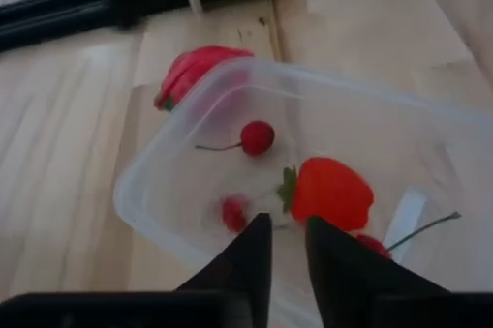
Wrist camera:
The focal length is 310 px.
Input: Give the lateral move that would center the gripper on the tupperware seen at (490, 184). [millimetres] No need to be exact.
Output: Right by 122 millimetres
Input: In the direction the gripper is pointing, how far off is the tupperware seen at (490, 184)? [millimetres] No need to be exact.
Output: 70 millimetres
